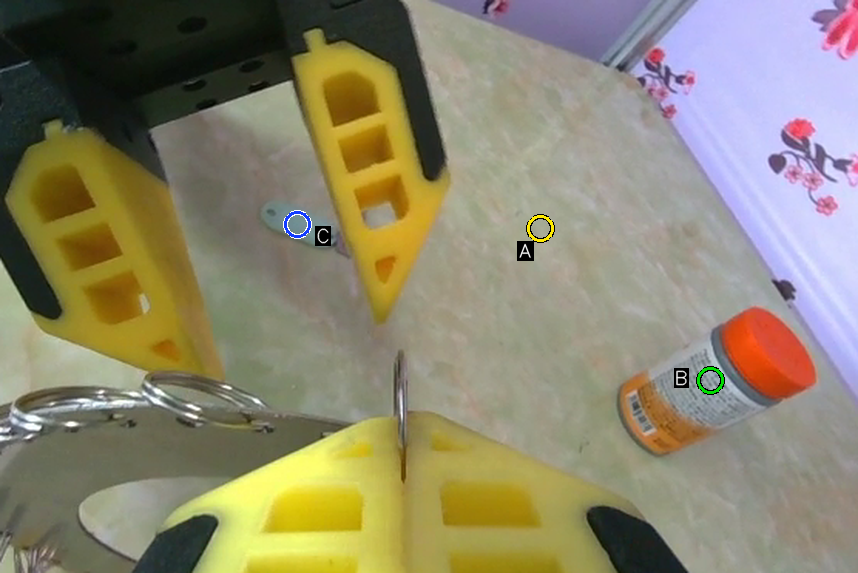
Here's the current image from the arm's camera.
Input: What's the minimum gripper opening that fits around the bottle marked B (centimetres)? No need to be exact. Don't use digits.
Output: five centimetres
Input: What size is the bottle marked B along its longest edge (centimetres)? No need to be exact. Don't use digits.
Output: twelve centimetres
